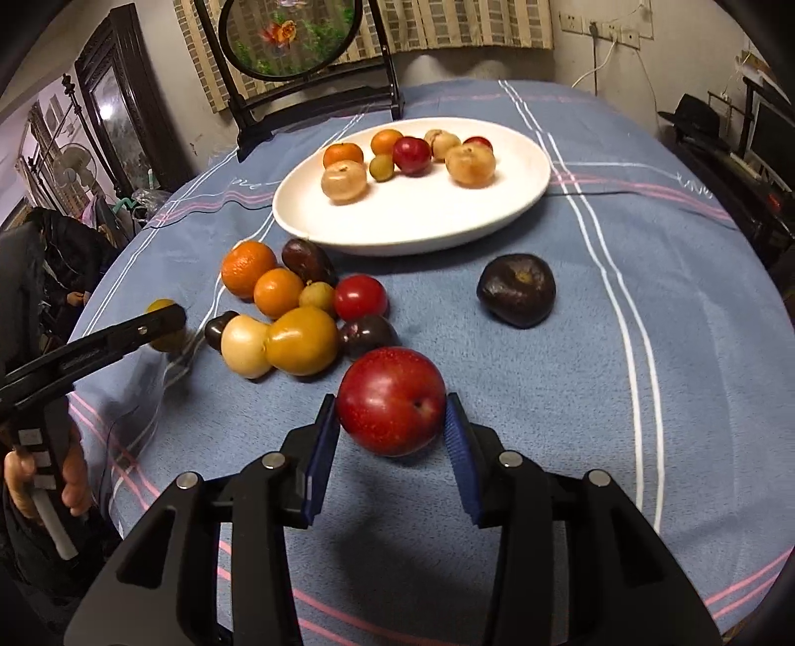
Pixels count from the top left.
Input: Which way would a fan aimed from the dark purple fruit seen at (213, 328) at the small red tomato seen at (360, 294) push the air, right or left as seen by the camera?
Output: right
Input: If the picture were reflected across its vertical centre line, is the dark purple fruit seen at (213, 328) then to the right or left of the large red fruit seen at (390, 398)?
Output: right
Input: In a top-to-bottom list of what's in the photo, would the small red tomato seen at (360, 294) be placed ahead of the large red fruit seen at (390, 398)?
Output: yes
